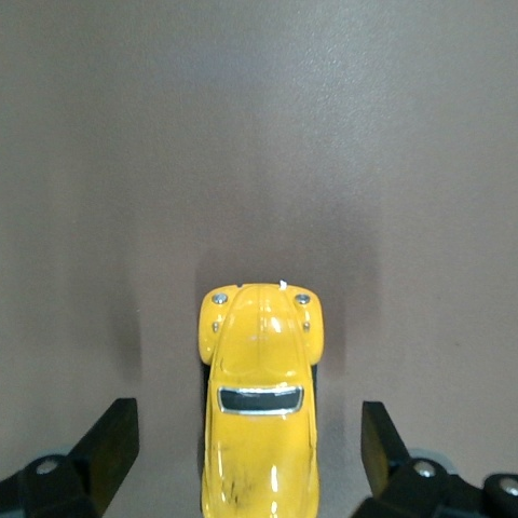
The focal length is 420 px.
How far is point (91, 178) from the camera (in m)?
0.168
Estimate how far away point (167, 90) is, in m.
0.168
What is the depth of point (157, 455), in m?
0.177
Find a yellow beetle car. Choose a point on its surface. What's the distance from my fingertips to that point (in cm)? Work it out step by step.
Where the fingertips would meet: at (253, 412), depth ≈ 16.4 cm
Yellow beetle car: at (260, 329), depth ≈ 13.9 cm
Forward = object depth - fingertip depth = 13.9 - 16.4 = -2.5 cm
Right of the fingertips ≈ 0.4 cm
Down from the fingertips ≈ -3.7 cm
Straight-line distance = √(forward² + right² + down²) = √((-2.5)² + 0.4² + (-3.7)²) = 4.5 cm
